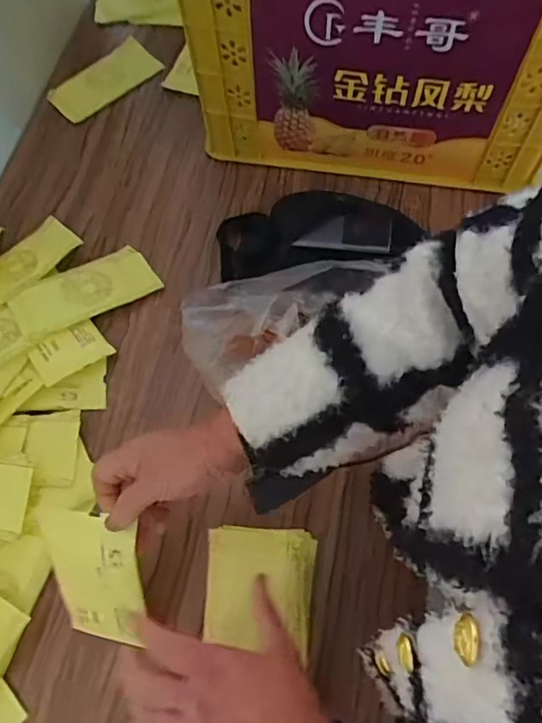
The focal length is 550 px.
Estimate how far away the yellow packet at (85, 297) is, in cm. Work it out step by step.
Endpoints: (14, 321), (150, 266)
Real size ≈ 18.2 cm
Size in the image = √((150 - 14)² + (321 - 266)²) = 147 px
Depth = focal length × real size / size in the image = 550 × 18.2 / 147 = 68.1 cm
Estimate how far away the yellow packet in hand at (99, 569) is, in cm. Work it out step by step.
Endpoints: (91, 515), (91, 635)
Real size ≈ 10.7 cm
Size in the image = 635 - 515 = 120 px
Depth = focal length × real size / size in the image = 550 × 10.7 / 120 = 49.0 cm
